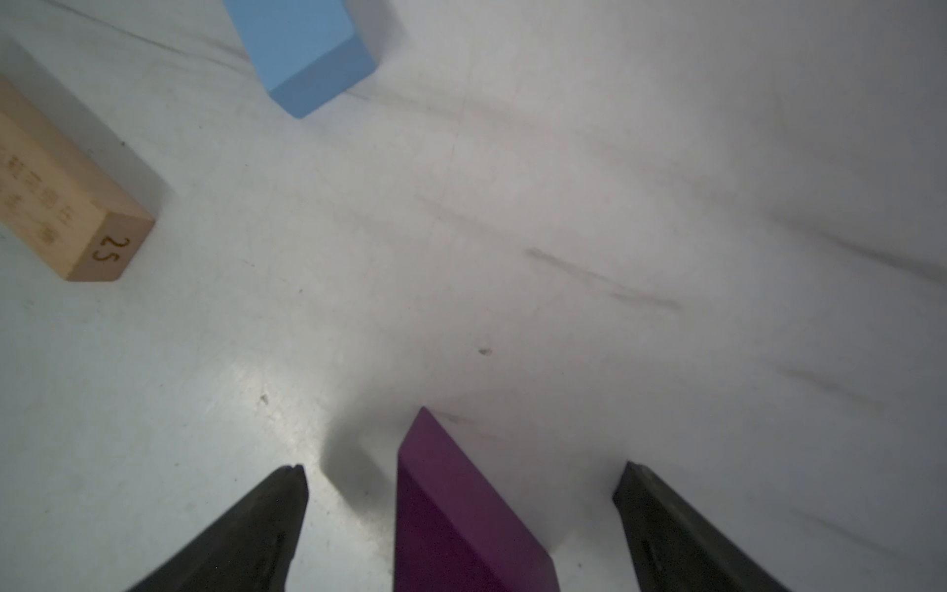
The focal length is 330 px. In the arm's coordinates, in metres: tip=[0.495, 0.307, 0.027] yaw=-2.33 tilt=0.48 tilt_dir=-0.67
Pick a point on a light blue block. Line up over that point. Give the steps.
Light blue block: at (310, 58)
Where the gripper would land: (467, 485)
Error right in the image ≈ -0.043 m
Error up in the image ≈ 0.109 m
Image right, in the arm's axes = (cos(yaw), sin(yaw)) = (cos(-2.33), sin(-2.33)) = (-0.688, -0.725)
Image up, in the arm's axes = (-sin(yaw), cos(yaw)) = (0.725, -0.688)
Move = error right * image right + error up * image up = -0.043 * (-0.688, -0.725) + 0.109 * (0.725, -0.688) = (0.109, -0.044) m
New position = tip + move = (0.495, 0.307) + (0.109, -0.044) = (0.604, 0.263) m
Length of the move = sqrt(0.109^2 + (-0.044)^2) = 0.118 m
Lined up before moving (within 0.02 m)? 0.118 >= 0.02, so no
